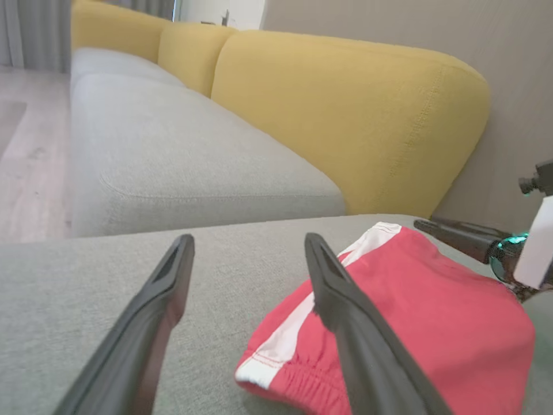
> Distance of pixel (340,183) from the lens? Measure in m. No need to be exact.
0.76 m.
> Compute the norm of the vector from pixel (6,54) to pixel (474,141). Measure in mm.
3470 mm.
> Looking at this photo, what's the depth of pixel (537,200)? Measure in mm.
705 mm.
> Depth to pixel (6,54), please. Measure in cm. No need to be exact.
223 cm.
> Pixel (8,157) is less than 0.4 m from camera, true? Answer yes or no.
No.
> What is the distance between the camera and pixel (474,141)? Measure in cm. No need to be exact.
75 cm.
